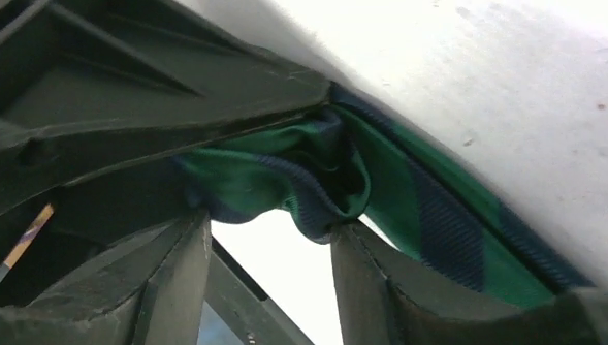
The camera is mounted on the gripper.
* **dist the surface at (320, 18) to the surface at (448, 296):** 88 millimeters
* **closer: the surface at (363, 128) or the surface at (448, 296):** the surface at (448, 296)
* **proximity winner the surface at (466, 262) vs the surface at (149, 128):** the surface at (149, 128)
